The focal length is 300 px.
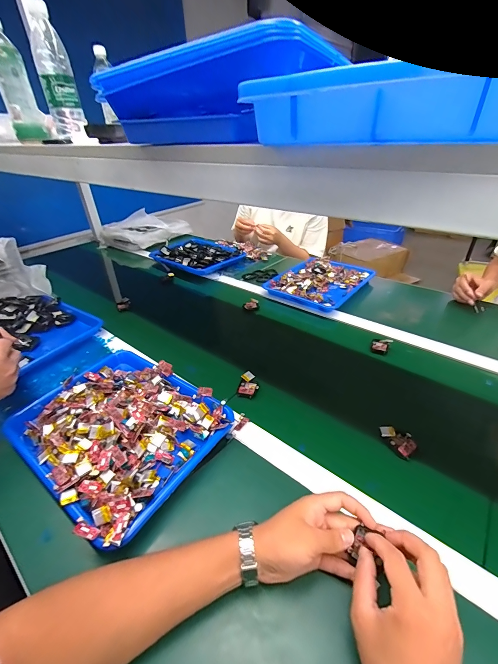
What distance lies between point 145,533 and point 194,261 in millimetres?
810

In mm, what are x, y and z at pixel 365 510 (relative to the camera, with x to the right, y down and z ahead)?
(130, 200, 338)

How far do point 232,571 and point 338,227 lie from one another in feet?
8.05

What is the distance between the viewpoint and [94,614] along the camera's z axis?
278mm

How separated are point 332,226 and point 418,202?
7.736ft

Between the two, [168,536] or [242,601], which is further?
[168,536]

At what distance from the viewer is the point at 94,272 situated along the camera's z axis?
4.515 feet

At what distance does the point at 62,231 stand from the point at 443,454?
228.9 cm

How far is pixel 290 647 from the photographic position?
301 millimetres

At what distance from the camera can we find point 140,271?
1.22 meters

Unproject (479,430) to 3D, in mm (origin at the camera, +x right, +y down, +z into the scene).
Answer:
(662, 282, 860)

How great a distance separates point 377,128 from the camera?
8.26 inches

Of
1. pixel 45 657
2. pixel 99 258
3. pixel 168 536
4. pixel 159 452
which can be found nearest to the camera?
pixel 45 657

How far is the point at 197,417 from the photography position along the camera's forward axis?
0.52 m

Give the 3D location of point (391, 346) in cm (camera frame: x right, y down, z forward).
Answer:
(31.5, 3.0, 66.2)

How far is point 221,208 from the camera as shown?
2.08 meters

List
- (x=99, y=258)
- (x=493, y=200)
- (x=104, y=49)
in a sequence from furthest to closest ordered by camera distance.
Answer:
(x=99, y=258), (x=104, y=49), (x=493, y=200)

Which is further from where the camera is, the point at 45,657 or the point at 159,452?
the point at 159,452

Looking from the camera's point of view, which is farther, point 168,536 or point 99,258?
point 99,258

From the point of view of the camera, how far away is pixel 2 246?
0.82 meters

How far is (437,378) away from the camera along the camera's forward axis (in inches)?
24.94

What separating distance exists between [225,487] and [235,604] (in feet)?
0.51

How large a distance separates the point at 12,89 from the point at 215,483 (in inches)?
34.90
